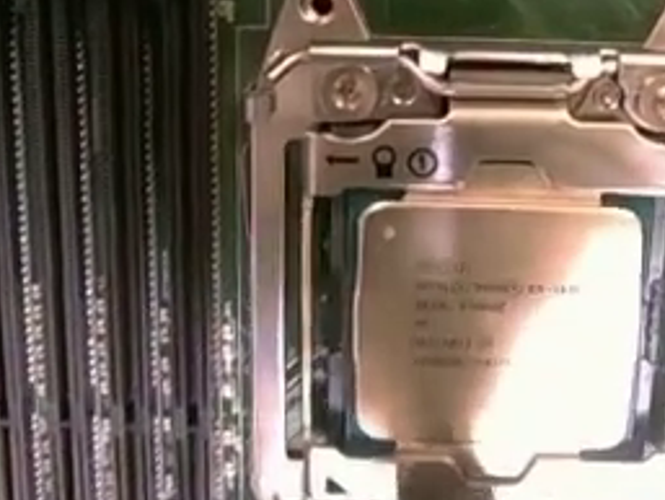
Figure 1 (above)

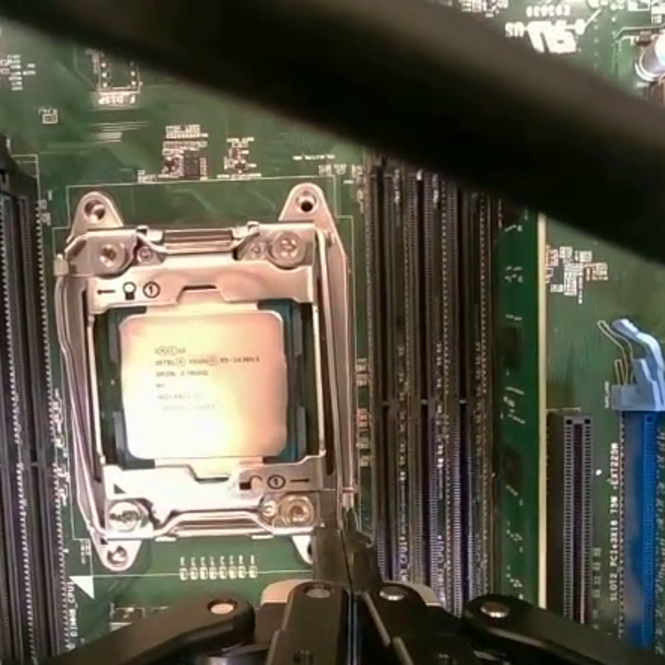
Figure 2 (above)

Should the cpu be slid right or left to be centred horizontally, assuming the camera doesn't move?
Right
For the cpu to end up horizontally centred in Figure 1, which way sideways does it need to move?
Left
